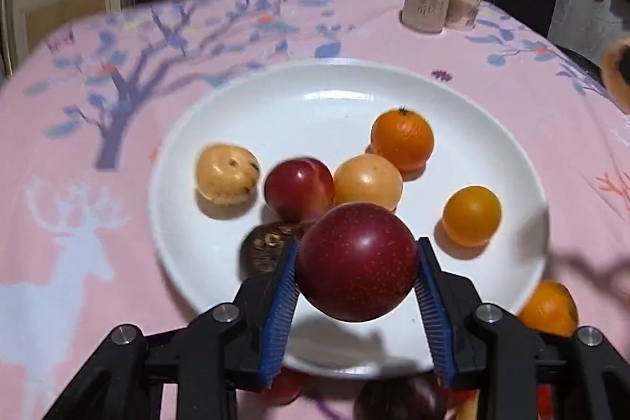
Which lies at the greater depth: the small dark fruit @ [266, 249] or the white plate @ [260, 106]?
The white plate.
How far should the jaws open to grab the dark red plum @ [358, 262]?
~1.6 inches.
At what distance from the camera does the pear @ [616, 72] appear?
~4.6 inches.
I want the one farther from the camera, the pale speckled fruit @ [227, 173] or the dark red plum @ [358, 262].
The pale speckled fruit.
